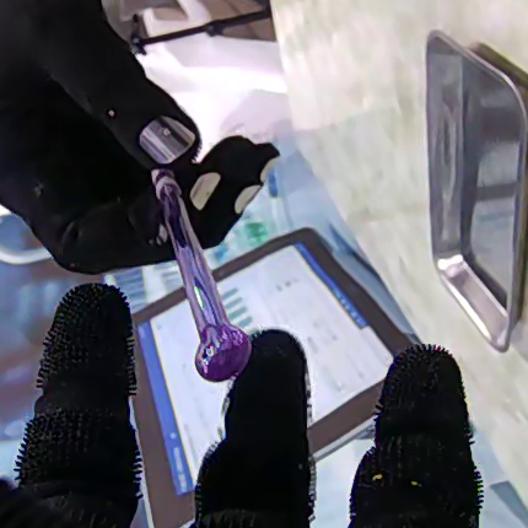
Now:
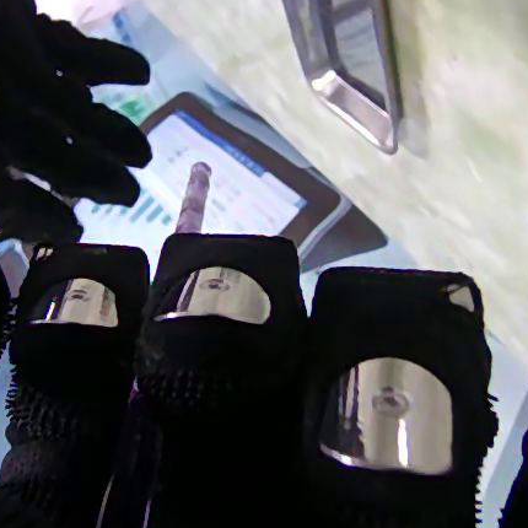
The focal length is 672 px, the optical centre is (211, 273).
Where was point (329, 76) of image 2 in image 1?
[456, 259]
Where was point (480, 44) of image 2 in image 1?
out of view
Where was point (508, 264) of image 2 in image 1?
out of view
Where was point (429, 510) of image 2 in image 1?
on the gripper
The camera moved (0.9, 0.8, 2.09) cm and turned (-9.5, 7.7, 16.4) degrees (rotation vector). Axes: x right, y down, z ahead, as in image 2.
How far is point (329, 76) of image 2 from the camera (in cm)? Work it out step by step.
Match in image 1: (456, 259)
Lens distortion: small
With the camera's turn undone = (456, 259) rotated by (9.5, -7.7, -16.4) degrees = (334, 94)
Parallax in y = 94 − 76 = 18 px
Pixels from centre = 94 − 273 = -179 px
Depth = (focal length × move down − pixels from centre × move ahead) ÷ parallax = (672 × 0.8 − (-179) × 2.09) ÷ 18 = (537.6 − (-374.11)) ÷ 18 = 911.71 ÷ 18 = 50.7 cm
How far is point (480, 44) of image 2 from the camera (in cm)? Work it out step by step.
Match in image 1: out of view, so can't triangulate
Depth by eye ≈ 33.3 cm
